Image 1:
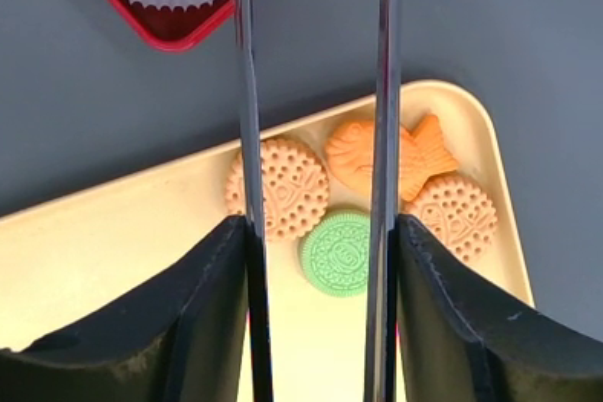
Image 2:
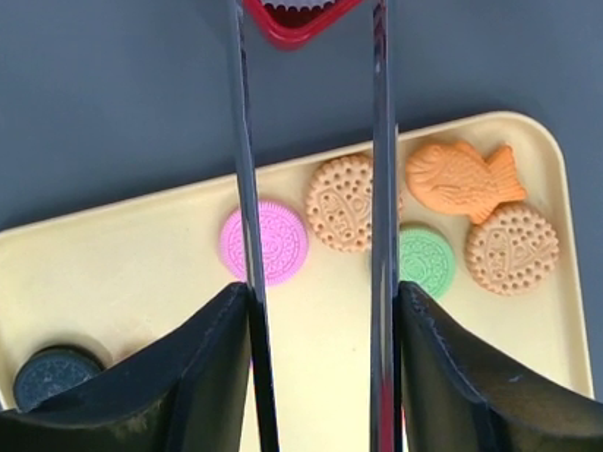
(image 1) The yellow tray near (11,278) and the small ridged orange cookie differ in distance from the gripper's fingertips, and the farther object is the yellow tray.
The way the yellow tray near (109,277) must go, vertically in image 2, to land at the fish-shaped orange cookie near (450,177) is up.
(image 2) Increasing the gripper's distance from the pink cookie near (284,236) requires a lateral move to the right.
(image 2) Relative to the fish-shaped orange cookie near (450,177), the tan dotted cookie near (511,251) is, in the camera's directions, 3.6 centimeters right, 3.7 centimeters down and 1.6 centimeters forward.
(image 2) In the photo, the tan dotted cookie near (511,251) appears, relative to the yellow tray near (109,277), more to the right.
